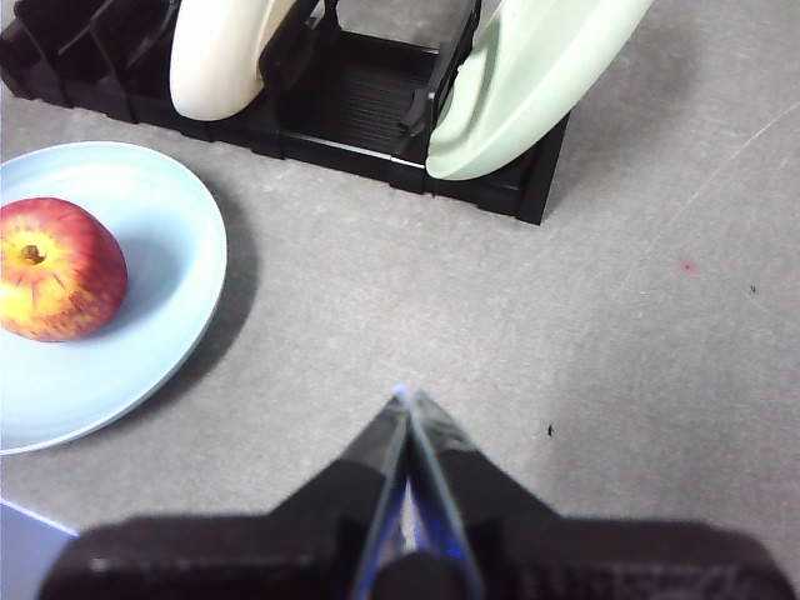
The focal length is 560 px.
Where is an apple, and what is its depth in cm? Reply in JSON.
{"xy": [65, 271], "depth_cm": 27.7}
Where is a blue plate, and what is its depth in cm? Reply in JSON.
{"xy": [68, 388], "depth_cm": 30.9}
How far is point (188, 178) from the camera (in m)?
0.350
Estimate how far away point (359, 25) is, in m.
0.453
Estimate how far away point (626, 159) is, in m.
0.377
